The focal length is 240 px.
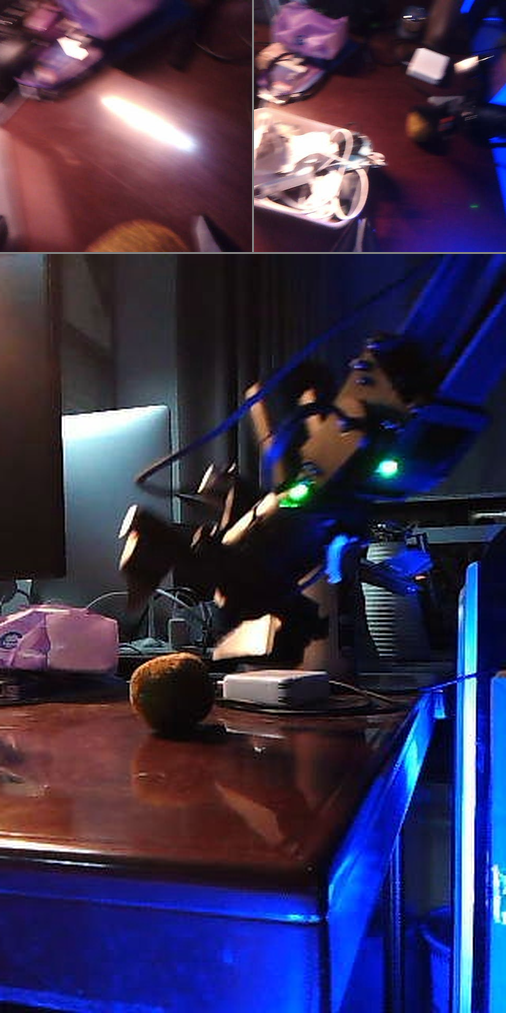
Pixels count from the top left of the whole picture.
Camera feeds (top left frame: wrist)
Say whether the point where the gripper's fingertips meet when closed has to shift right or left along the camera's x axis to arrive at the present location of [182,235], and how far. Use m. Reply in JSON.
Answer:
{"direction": "right", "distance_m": 0.047}

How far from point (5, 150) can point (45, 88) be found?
100mm

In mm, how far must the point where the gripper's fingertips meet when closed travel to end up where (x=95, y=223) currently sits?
105

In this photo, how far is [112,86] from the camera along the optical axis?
0.281 metres

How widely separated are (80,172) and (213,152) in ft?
0.402

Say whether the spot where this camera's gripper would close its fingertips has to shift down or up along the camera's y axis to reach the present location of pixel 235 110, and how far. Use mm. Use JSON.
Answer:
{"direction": "up", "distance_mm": 49}

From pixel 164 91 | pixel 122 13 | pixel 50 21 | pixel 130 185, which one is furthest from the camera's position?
pixel 50 21

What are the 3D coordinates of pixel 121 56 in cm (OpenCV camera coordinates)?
(-0.6, -8.8, 30.4)

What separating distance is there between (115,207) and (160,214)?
3.8 cm

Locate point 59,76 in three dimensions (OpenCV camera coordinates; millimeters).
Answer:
(-93, -69, 332)

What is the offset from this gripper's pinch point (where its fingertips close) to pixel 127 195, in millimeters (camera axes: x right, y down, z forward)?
(11, 19, 96)

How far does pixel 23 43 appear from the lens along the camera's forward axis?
0.403 metres

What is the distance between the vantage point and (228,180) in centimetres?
16.3

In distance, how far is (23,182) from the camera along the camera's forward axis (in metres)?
0.257

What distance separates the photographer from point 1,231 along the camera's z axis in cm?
9.1

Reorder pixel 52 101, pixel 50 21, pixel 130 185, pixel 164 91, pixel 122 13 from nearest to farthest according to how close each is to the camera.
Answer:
1. pixel 130 185
2. pixel 164 91
3. pixel 122 13
4. pixel 52 101
5. pixel 50 21

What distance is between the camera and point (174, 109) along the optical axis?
0.218 metres

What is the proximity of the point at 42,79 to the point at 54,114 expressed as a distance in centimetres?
7.8

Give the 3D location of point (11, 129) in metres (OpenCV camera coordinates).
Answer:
(-0.157, 0.005, 0.329)

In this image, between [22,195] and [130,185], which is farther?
[22,195]

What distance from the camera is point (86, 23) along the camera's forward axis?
288 millimetres

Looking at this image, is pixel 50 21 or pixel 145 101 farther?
pixel 50 21

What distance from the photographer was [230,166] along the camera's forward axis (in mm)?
168

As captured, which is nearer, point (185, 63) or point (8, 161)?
point (185, 63)

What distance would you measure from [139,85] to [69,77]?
0.112 m

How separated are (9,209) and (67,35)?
0.882 feet

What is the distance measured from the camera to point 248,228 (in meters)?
0.143
